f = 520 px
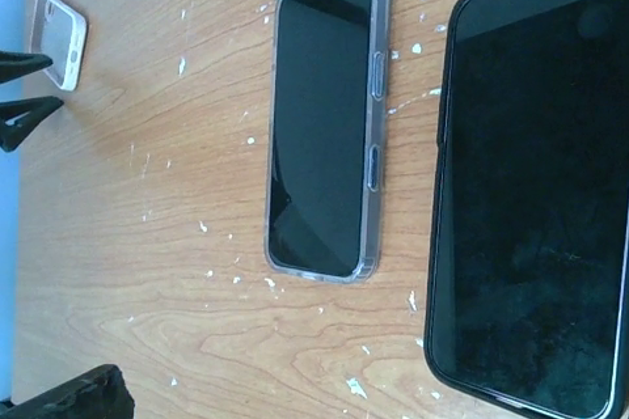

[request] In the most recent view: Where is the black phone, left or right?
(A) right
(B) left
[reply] (A) right
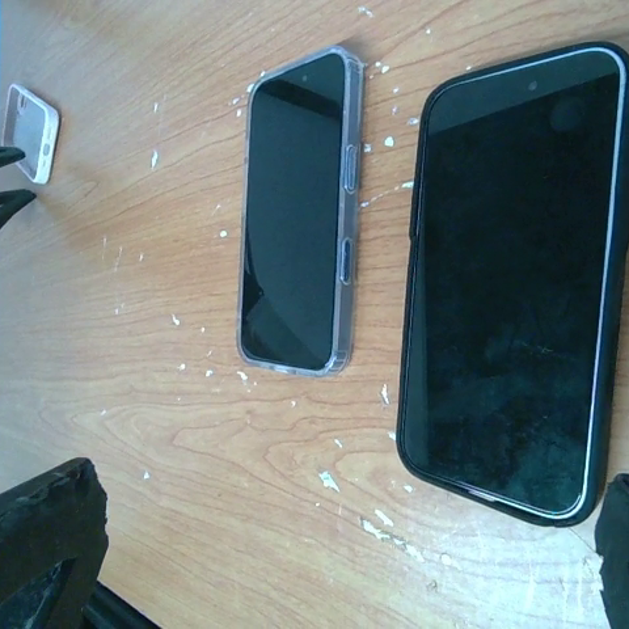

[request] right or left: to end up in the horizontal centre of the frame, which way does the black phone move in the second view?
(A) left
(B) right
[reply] (A) left
